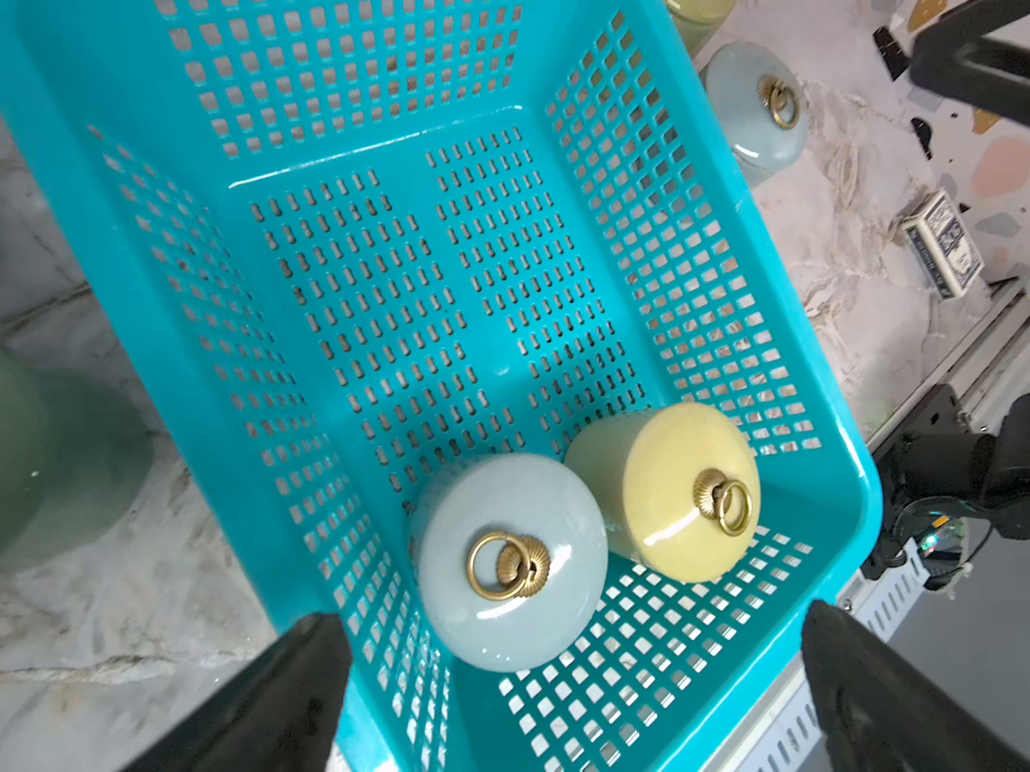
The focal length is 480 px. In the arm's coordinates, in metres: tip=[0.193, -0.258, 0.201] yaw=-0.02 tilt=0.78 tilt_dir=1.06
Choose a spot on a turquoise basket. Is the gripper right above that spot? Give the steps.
Turquoise basket: at (373, 143)
Going straight down, the gripper lands at: (471, 556)
Gap right in the image ≈ -0.046 m
Gap up in the image ≈ 0.201 m
Image right, in the arm's axes = (cos(yaw), sin(yaw)) = (cos(-0.02), sin(-0.02)) = (1.000, -0.020)
Image up, in the arm's axes = (-sin(yaw), cos(yaw)) = (0.020, 1.000)
Move = gap right × image right + gap up × image up = -0.046 × (1.000, -0.020) + 0.201 × (0.020, 1.000) = (-0.042, 0.202) m
Goal = tip + move = (0.193, -0.258) + (-0.042, 0.202) = (0.151, -0.056) m
Length of the move = √((-0.042)² + 0.202²) = 0.206 m
Lined up (within 0.02 m)? 0.206 ≥ 0.02, so no
